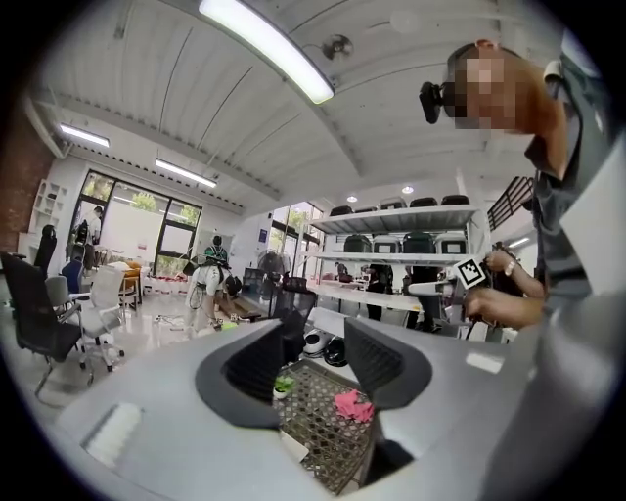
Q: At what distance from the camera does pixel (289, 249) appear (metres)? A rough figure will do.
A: 6.30 m
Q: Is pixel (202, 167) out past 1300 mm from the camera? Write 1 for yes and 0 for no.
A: 1
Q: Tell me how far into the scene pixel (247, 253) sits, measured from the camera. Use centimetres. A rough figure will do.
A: 441 cm
